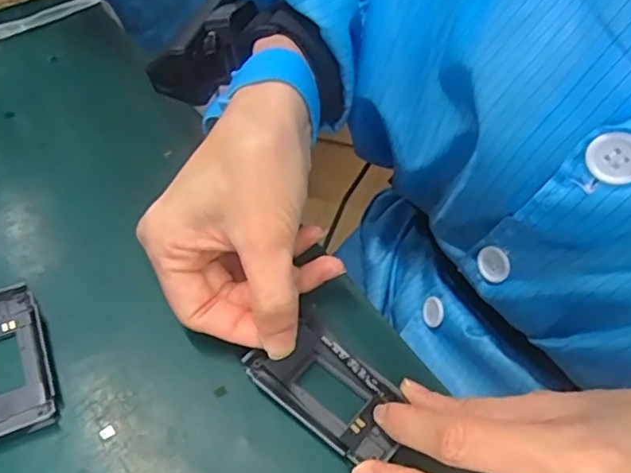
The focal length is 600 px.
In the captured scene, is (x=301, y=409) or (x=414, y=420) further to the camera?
(x=301, y=409)

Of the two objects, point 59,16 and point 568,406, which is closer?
point 568,406

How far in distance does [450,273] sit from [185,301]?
214 millimetres

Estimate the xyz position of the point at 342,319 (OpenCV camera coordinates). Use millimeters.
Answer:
(13, 41, 294)

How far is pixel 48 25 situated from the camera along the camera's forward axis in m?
0.441

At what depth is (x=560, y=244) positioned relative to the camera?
0.291 meters

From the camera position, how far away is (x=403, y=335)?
408mm

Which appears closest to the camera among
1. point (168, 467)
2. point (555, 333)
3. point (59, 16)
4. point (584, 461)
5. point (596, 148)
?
point (584, 461)

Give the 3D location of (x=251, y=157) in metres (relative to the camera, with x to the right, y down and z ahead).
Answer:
(-0.027, -0.033, 0.252)

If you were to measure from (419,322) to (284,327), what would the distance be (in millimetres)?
175

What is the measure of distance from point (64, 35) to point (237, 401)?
32.0 cm

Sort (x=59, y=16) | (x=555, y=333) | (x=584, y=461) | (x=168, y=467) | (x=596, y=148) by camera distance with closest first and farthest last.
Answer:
(x=584, y=461) < (x=596, y=148) < (x=168, y=467) < (x=555, y=333) < (x=59, y=16)

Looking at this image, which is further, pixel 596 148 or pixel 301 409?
pixel 301 409

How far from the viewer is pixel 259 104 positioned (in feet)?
0.867

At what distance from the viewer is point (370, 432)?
0.841ft

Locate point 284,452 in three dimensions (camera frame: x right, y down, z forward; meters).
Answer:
(-0.014, 0.093, 0.254)

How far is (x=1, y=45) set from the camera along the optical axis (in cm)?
42.4

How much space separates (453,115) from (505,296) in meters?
0.097

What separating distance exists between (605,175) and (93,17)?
38.7 cm

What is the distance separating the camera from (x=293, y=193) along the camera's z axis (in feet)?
0.843

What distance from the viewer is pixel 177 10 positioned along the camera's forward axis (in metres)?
1.032

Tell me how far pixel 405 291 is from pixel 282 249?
0.196 meters

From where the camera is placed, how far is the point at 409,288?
428 mm
